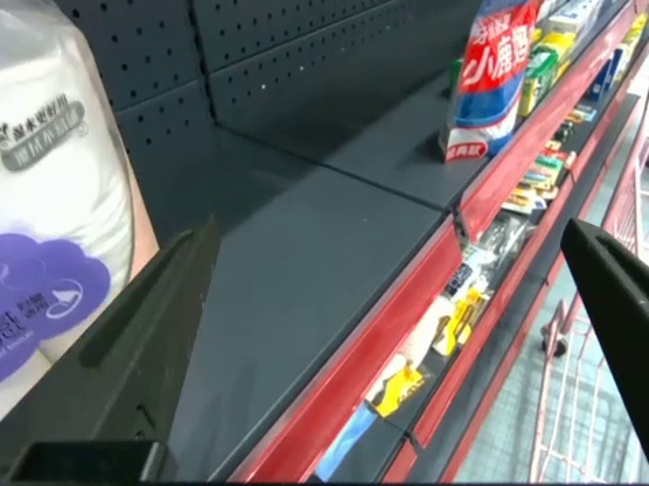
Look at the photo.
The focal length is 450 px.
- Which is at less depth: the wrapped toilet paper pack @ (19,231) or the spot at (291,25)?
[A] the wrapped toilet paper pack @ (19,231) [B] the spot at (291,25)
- A
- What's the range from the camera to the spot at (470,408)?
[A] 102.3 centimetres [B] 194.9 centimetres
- A
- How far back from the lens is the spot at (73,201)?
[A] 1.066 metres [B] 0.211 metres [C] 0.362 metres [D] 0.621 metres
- B
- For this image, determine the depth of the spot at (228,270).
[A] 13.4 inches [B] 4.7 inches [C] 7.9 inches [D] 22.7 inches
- A
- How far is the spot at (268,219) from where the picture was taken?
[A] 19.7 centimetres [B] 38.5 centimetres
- B
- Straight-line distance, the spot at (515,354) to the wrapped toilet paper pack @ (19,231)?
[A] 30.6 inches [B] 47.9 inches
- B
